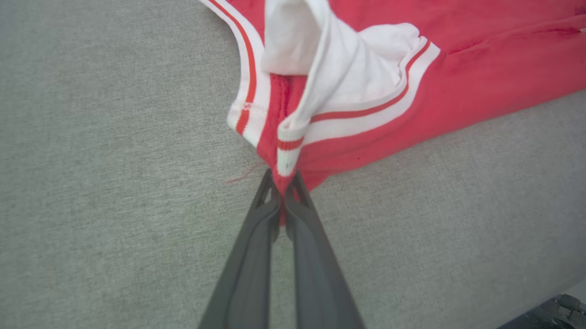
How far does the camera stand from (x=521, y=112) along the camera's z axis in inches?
6.94

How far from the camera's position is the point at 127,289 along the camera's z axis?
4.87 inches

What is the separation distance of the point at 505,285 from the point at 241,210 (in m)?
0.181

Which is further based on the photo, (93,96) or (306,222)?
(93,96)

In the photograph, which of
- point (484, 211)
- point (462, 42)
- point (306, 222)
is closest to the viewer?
point (306, 222)

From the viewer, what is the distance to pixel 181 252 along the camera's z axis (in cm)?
13.0

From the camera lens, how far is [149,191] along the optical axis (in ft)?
0.447

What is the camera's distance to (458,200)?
15.4 centimetres

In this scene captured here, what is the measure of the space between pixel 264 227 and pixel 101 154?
5.31 inches

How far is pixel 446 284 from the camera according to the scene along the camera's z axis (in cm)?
14.2

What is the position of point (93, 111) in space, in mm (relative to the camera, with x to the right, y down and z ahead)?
(-137, -37, 148)

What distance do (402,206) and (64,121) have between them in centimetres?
23.3

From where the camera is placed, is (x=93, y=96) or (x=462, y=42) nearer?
(x=93, y=96)

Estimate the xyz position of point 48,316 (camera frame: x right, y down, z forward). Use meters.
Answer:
(-0.136, 0.085, 0.117)

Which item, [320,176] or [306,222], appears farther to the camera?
[320,176]

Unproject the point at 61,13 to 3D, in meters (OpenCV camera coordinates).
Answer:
(-0.202, -0.132, 0.178)

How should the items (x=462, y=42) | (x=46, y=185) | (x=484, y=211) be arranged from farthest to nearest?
(x=462, y=42), (x=484, y=211), (x=46, y=185)

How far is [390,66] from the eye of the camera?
14.6 cm

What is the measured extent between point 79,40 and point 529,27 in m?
0.394

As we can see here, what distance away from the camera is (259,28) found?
0.165 metres

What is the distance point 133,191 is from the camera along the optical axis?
5.34 inches

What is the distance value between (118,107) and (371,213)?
0.184 m

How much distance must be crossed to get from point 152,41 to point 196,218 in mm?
142
